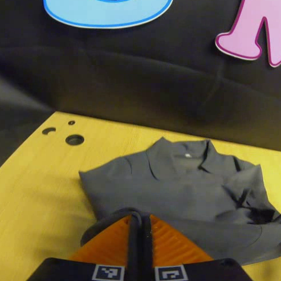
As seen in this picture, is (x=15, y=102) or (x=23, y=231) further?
(x=15, y=102)

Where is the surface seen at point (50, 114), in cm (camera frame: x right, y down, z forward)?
(-32.6, -10.6, 59.8)

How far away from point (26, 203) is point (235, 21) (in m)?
0.598

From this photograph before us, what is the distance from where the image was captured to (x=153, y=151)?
484 millimetres

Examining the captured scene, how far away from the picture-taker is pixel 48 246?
0.758 ft

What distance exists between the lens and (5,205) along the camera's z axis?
28.0 cm

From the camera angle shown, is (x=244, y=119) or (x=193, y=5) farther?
(x=244, y=119)

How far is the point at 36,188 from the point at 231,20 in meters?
0.575

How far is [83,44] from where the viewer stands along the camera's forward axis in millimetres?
354

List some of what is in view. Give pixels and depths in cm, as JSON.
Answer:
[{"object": "dark grey shirt", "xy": [187, 185], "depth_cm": 39.5}, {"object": "yellow wooden table", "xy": [17, 213], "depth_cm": 26.9}]

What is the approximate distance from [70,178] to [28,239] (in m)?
0.187

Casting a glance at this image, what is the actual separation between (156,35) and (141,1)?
92 millimetres

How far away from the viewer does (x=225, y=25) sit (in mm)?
275

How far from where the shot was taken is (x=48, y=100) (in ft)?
1.725

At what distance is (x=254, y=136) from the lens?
0.524m

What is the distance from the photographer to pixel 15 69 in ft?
1.370

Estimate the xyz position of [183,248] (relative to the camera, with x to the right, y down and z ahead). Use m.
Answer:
(0.026, 0.075, 0.092)

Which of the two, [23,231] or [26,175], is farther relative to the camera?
[26,175]
